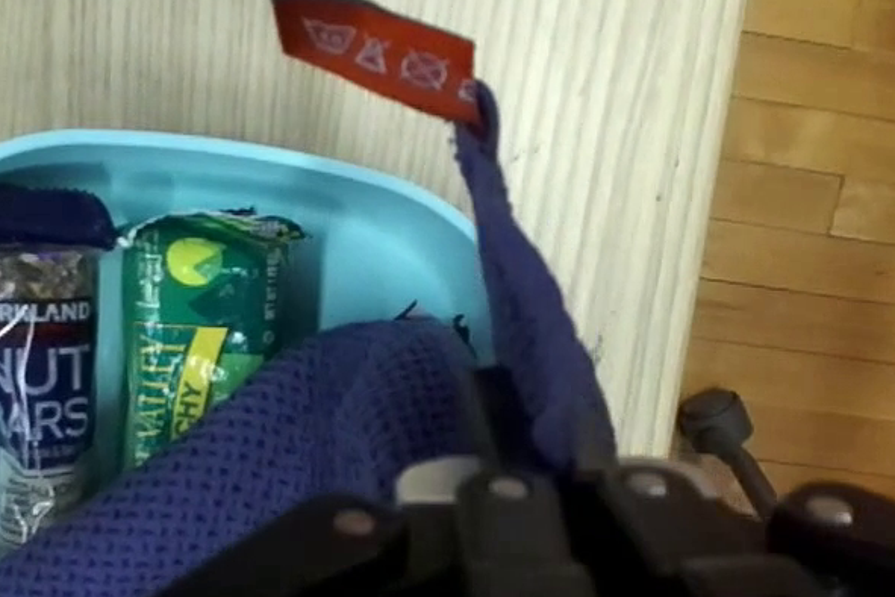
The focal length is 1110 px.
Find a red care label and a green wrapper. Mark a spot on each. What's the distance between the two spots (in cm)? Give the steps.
Red care label: at (388, 52), depth ≈ 30.6 cm
Green wrapper: at (200, 256), depth ≈ 28.7 cm
Offset across the image ≈ 7.6 cm
Depth offset = 30.6 − 28.7 = 1.9 cm
Distance = √(offset across the image² + depth offset²) = √(7.6² + 1.9²) = 7.8 cm
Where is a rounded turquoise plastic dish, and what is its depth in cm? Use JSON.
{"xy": [388, 256], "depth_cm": 31.7}
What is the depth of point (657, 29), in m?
0.314
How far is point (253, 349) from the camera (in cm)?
29.3
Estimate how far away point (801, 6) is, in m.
1.024
